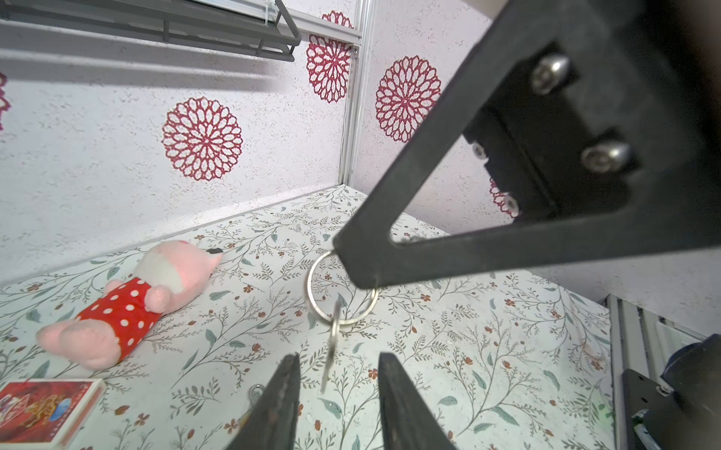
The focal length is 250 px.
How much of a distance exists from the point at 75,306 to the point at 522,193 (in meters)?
0.544

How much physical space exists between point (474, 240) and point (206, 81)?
2.027 ft

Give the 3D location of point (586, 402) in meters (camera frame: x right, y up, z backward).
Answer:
(0.326, -0.221, -0.330)

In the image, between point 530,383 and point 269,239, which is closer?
point 530,383

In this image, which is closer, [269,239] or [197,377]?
[197,377]

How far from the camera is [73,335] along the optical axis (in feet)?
0.828

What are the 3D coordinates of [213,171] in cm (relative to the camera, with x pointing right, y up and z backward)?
(-29.9, 11.4, -60.5)

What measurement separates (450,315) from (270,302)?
305 mm

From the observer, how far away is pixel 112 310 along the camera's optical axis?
296 millimetres

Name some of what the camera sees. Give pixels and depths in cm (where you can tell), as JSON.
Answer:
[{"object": "floral desk", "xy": [468, 351], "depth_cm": 37.6}, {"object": "key ring", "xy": [311, 298]}]

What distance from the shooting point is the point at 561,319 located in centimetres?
45.2

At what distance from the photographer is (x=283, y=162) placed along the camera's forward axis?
0.738 meters

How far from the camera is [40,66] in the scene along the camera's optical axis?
0.363 meters

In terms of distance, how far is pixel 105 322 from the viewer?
0.278 meters

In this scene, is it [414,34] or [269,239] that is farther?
[414,34]

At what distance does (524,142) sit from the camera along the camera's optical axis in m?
0.070

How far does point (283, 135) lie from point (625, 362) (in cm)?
79.8

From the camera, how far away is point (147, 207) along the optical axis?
53.3 centimetres
